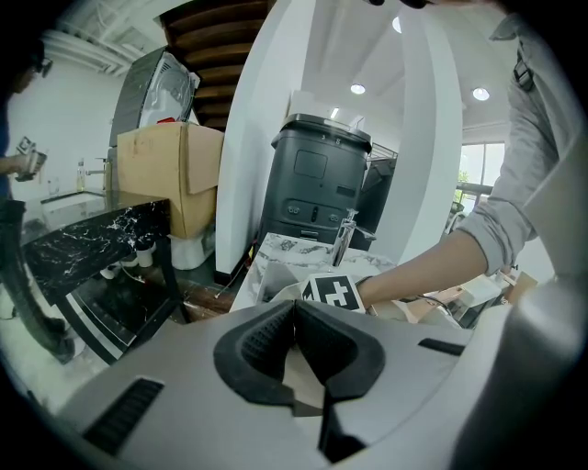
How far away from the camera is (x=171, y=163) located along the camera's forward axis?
0.380 metres

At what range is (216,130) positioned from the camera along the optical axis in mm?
492

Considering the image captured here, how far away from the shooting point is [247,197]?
0.857m

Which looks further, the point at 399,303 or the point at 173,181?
the point at 173,181

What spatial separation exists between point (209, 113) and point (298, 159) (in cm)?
222.2

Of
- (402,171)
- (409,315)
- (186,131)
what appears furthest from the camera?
(402,171)

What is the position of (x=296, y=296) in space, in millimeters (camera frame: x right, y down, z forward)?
(7, 178, 359)

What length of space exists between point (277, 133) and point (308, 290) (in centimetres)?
155.0

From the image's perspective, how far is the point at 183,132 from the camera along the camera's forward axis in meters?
0.339

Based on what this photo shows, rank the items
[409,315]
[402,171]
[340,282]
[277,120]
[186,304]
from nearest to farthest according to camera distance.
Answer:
1. [340,282]
2. [409,315]
3. [402,171]
4. [186,304]
5. [277,120]

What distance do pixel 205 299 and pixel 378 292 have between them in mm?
876

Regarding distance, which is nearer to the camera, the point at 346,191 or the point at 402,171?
the point at 402,171

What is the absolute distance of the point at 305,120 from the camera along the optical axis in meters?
0.572

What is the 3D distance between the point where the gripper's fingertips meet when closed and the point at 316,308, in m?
0.021

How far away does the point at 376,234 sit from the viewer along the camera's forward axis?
2.351 ft

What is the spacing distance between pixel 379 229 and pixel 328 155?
1.601 ft

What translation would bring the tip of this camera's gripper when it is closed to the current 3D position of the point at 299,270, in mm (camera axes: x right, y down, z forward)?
(7, 55, 275)

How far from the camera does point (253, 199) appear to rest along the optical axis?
97.6 cm

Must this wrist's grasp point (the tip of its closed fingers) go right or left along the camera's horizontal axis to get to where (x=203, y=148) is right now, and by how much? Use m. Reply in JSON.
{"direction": "left", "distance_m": 0.371}

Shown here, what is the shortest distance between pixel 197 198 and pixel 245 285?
523 mm

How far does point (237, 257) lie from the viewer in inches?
34.54

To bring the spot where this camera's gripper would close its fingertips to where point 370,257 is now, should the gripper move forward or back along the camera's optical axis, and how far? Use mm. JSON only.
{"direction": "forward", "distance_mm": 357}

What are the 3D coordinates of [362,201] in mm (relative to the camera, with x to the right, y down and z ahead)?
(564, -254, 1059)

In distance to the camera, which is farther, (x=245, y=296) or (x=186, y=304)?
(x=186, y=304)

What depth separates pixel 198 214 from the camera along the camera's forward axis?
1.888ft

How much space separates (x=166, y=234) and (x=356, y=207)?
3.227 ft

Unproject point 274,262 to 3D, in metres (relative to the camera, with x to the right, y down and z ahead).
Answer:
(-0.054, 0.086, 0.378)
